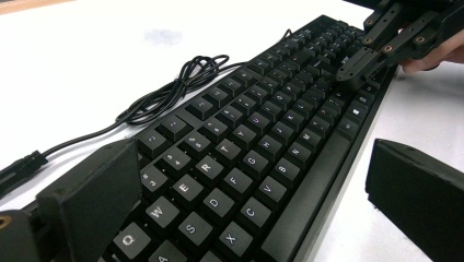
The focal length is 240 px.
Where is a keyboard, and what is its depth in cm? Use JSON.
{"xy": [246, 155], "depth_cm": 15.8}
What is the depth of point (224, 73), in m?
0.255
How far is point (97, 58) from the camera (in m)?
0.246
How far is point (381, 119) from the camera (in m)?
0.234
